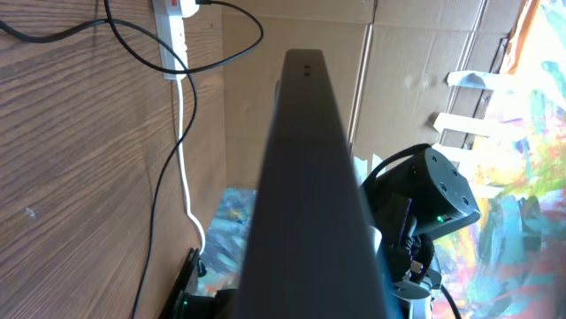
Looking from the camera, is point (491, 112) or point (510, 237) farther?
point (510, 237)

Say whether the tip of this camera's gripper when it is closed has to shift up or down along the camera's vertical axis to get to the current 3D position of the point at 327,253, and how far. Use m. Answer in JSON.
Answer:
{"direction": "up", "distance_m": 0.018}

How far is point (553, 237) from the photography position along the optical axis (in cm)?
114.6

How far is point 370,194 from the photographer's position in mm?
241

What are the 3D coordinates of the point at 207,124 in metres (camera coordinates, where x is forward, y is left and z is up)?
(0.766, 0.203, 0.095)

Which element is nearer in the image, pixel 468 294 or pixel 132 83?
pixel 132 83

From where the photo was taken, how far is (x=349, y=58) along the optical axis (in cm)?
87.9

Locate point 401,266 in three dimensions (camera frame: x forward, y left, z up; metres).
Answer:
(0.139, -0.057, -0.052)

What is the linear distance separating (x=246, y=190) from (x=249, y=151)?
0.162 m

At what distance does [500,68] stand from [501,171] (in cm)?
37.9

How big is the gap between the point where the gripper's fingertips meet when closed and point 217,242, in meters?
1.187

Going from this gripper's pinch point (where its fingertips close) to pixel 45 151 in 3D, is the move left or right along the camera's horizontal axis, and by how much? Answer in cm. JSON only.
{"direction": "left", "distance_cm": 21.6}

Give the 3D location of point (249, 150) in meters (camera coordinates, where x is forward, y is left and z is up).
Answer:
(1.020, 0.120, 0.035)

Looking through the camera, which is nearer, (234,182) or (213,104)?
(213,104)

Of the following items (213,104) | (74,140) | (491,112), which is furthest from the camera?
(491,112)

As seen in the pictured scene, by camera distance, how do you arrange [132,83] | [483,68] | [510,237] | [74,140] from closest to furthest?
[74,140], [132,83], [483,68], [510,237]

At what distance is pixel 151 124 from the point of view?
455 mm

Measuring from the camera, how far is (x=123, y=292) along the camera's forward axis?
405 millimetres

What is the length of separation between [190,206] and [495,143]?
1.013 meters

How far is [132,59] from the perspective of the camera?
389mm

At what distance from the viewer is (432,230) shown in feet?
0.763

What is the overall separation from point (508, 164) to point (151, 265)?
1.167m

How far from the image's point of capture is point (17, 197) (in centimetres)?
23.5

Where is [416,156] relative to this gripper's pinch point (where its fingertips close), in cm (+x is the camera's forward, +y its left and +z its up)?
(12.8, -10.4, 3.7)

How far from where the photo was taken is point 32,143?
0.245m

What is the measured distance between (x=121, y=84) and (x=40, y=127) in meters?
0.134

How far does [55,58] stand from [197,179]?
0.473 metres
